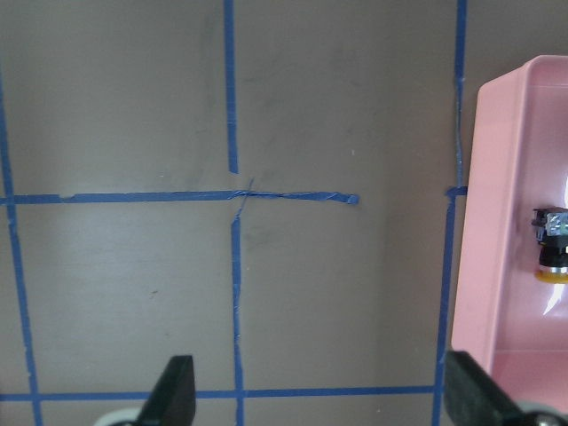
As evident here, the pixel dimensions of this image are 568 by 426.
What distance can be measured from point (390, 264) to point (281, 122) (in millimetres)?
196

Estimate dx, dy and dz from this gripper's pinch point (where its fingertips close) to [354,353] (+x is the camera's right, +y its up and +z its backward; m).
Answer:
(0.069, -0.104, -0.318)

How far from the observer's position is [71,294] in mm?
464

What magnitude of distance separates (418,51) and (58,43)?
0.37 meters

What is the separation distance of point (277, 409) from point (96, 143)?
366 millimetres

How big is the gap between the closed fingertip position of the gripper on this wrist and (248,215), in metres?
0.30

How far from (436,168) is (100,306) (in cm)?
40.2

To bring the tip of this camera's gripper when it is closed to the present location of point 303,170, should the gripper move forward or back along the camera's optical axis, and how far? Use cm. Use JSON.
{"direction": "forward", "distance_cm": 28.1}

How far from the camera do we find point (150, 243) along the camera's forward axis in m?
0.45

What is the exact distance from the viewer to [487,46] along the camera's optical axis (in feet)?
1.38

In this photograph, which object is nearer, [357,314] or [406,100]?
[406,100]

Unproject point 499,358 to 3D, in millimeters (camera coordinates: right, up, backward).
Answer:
(249, -167, -478)

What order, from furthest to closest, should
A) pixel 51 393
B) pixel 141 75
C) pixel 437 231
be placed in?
pixel 51 393 → pixel 437 231 → pixel 141 75

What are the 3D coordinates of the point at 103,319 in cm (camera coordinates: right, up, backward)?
(-20.7, -11.9, -46.9)

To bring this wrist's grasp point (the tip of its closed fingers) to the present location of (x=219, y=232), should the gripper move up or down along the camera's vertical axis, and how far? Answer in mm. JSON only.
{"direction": "up", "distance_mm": 37}

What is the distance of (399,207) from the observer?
449 millimetres

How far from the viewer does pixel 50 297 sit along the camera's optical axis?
0.46 m

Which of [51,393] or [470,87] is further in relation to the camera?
[51,393]

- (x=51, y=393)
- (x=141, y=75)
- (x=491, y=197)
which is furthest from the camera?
(x=51, y=393)

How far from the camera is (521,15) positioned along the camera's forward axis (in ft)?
1.36

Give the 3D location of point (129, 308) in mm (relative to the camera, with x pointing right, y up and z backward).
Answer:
(-177, -107, -467)

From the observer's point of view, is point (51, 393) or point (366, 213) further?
point (51, 393)

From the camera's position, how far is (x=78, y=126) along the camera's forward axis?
16.95 inches

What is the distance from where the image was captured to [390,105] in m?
0.43

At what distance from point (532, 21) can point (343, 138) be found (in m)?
0.22

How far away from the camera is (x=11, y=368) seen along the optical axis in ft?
1.57

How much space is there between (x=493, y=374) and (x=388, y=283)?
0.16 m
